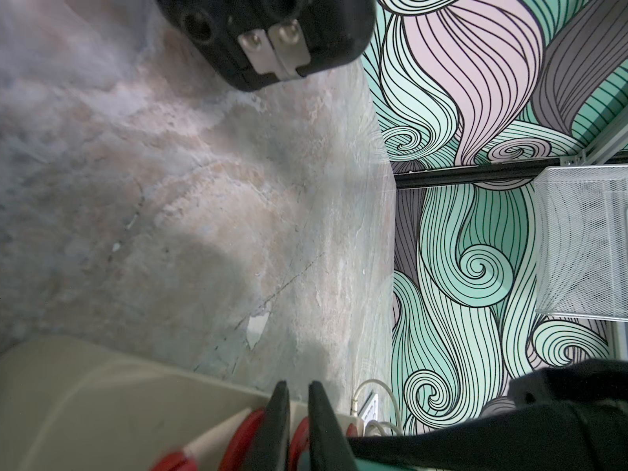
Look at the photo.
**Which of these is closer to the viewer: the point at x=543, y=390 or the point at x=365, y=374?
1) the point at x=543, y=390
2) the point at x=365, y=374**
1

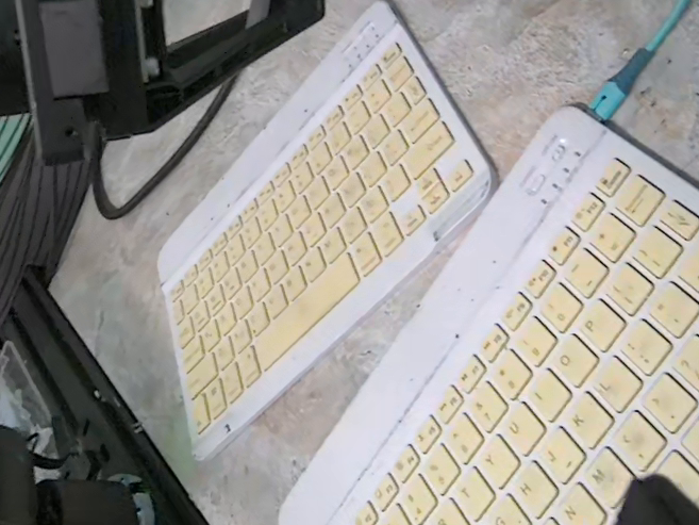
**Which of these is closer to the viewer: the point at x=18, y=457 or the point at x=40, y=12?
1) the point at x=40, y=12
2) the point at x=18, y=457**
1

